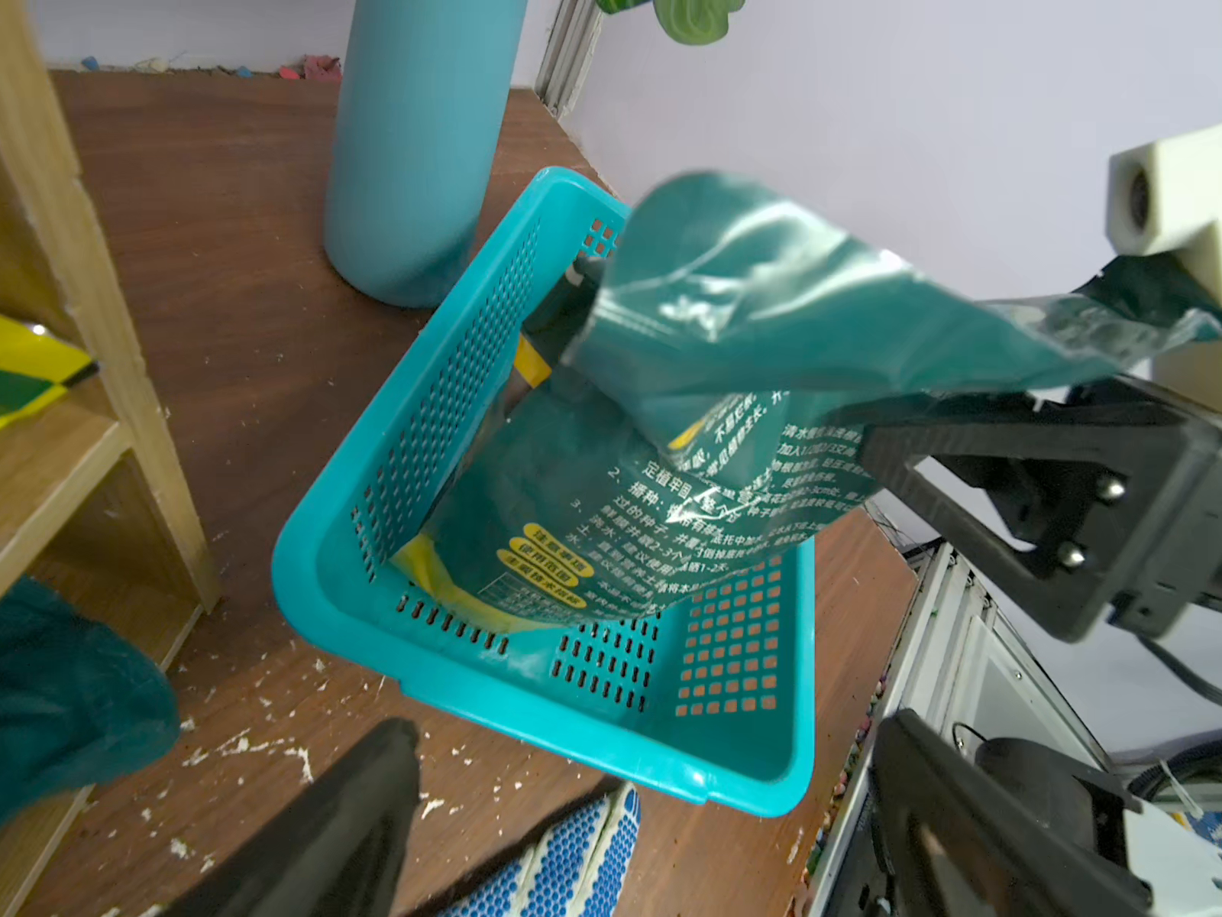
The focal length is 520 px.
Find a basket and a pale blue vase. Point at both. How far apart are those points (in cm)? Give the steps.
Basket: pixel (674, 698), depth ≈ 32.2 cm
Pale blue vase: pixel (430, 52), depth ≈ 26.5 cm
Gap in the image plane ≈ 36.1 cm
Depth gap = 32.2 − 26.5 = 5.7 cm
Total distance = √(gap in the image plane² + depth gap²) = √(36.1² + 5.7²) = 36.5 cm
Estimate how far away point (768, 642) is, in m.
0.29
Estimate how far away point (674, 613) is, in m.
0.37
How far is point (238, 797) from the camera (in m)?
0.23
